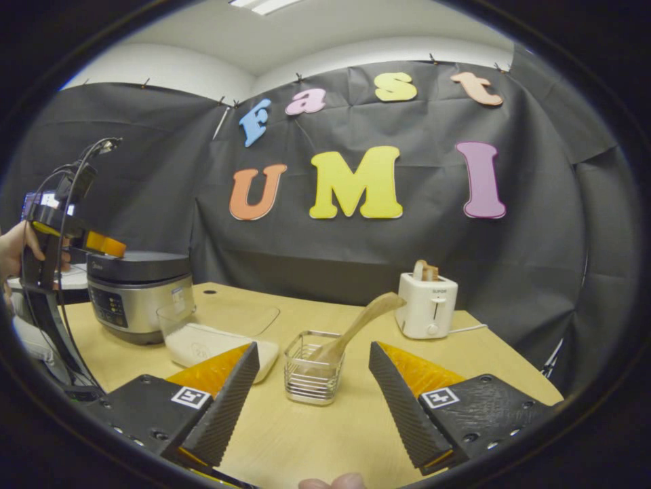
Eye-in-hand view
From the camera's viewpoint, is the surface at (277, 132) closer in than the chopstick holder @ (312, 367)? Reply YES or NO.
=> NO
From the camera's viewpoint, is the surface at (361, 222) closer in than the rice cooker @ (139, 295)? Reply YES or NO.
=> NO
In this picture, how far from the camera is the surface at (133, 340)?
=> 29.1 cm
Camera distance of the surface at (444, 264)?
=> 64.8 cm
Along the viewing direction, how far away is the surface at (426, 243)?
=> 66.5 cm
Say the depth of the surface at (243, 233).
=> 102.7 cm
